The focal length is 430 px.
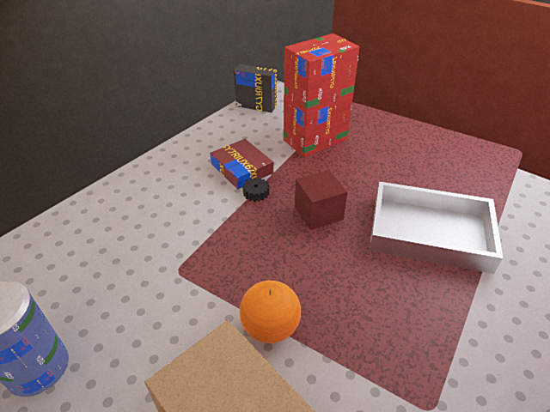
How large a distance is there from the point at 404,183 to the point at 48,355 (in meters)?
0.561

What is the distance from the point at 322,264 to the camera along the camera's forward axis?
589mm

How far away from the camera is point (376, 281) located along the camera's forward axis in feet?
1.862

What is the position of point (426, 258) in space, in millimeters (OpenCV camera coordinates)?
(209, 73, 590)

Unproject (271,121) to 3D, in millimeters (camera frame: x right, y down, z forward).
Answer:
(-8, -170, 860)

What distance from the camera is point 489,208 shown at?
62.6 centimetres

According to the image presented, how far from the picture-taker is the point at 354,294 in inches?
21.75

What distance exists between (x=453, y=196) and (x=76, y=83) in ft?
8.082

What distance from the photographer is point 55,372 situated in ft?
1.502

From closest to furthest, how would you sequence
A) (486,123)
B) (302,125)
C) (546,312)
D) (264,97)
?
(546,312), (302,125), (264,97), (486,123)

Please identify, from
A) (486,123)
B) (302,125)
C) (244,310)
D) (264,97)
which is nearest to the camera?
(244,310)

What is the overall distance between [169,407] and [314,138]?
50.9cm

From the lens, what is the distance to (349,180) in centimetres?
72.2

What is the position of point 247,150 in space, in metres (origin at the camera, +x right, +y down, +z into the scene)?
(-0.047, -0.096, 0.742)

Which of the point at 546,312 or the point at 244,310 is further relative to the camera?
the point at 546,312

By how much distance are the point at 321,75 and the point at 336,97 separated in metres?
0.062

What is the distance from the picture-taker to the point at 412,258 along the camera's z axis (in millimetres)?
596

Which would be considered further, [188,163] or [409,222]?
[188,163]

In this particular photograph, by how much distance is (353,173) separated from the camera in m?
0.736

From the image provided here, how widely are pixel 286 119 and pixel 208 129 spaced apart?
167 mm

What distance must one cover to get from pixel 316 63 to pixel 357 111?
0.254 m

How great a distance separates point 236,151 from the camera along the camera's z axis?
74.0 centimetres

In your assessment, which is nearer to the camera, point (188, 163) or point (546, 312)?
point (546, 312)
